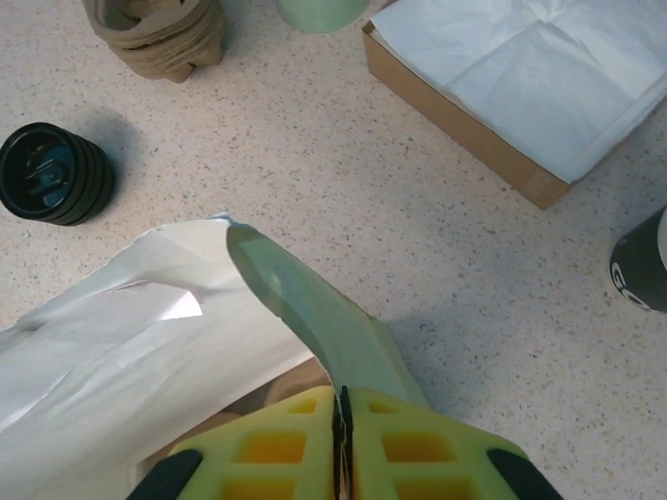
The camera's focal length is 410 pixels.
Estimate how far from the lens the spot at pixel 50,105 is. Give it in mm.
456

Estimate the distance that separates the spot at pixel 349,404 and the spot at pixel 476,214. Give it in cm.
29.5

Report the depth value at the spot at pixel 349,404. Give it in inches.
3.1

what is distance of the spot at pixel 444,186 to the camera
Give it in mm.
352

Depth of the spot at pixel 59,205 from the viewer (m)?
0.368

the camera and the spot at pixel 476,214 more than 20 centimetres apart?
Yes.

